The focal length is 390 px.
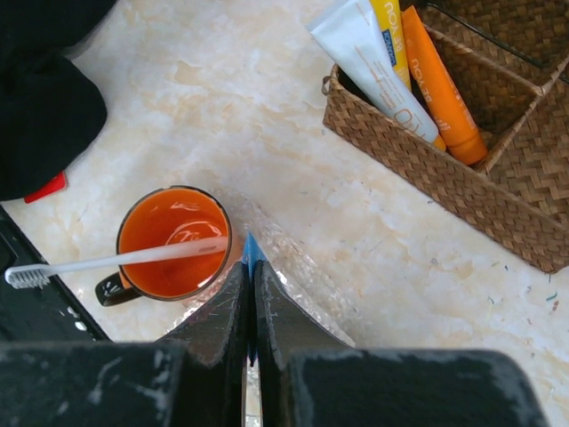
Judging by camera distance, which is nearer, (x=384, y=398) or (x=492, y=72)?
(x=384, y=398)

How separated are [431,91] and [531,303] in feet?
0.69

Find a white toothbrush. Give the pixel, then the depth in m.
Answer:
[119, 259], 0.273 m

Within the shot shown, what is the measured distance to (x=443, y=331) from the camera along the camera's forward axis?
0.35 metres

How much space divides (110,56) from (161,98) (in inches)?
3.44

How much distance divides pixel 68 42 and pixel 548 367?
1.891 ft

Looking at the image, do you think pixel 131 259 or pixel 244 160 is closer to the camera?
pixel 131 259

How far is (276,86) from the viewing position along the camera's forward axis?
41.8 centimetres

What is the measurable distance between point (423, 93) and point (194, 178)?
0.23m

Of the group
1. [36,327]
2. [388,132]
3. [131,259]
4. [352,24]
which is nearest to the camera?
[131,259]

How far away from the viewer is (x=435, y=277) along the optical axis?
14.21 inches

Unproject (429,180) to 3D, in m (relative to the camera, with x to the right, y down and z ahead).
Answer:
(0.130, -0.030, 0.351)

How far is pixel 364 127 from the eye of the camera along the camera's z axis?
0.35 meters

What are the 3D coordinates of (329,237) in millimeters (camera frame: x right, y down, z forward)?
(43, 23, 373)

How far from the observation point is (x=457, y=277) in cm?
36.0

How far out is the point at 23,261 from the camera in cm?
37.3

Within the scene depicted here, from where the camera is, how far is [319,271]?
0.36 m

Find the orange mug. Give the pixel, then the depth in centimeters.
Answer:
(171, 233), 34.9 centimeters

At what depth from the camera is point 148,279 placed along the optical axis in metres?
0.29
